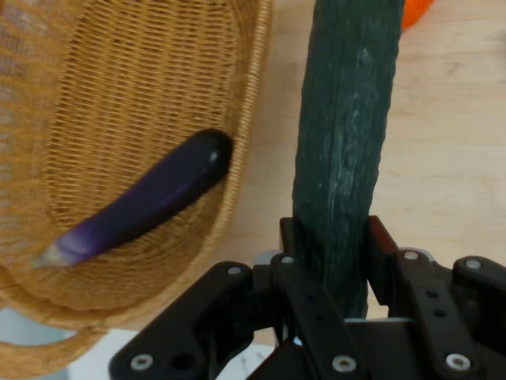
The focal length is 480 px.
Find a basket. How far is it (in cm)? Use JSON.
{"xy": [118, 96], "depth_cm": 44.3}
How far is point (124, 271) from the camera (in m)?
0.422
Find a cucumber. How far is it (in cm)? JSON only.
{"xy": [343, 150], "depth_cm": 17.5}
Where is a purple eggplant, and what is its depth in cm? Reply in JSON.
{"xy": [147, 197], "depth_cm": 38.4}
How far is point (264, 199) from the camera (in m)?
0.403
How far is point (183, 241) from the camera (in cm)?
41.2
